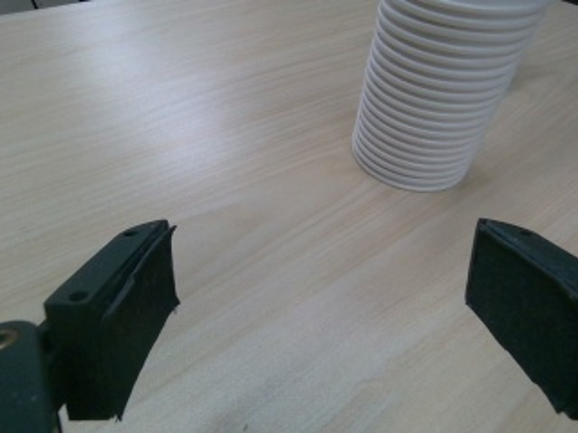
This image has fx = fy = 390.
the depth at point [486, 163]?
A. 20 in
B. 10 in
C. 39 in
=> B
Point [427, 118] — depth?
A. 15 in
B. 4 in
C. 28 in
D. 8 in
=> D
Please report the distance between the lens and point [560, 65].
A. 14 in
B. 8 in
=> A
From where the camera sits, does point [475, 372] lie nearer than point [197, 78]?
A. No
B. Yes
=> B
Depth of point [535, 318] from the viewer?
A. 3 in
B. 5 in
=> A
